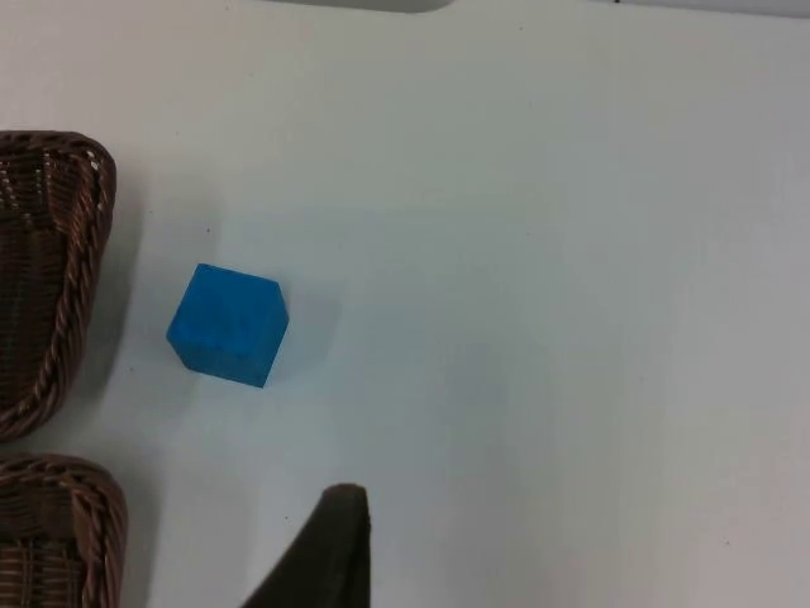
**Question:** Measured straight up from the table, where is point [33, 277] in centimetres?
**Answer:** Measured up from the table, point [33, 277] is at 1.6 cm.

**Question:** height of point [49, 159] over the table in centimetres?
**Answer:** Relative to the table, the height of point [49, 159] is 6.1 cm.

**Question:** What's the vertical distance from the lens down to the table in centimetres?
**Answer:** The camera is 42.9 cm above the table.

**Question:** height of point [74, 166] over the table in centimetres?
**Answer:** Point [74, 166] is 6.3 cm above the table.

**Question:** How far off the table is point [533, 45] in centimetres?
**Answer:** Relative to the table, the height of point [533, 45] is 0.0 cm.

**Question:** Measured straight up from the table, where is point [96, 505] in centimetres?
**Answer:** Measured up from the table, point [96, 505] is at 6.7 cm.

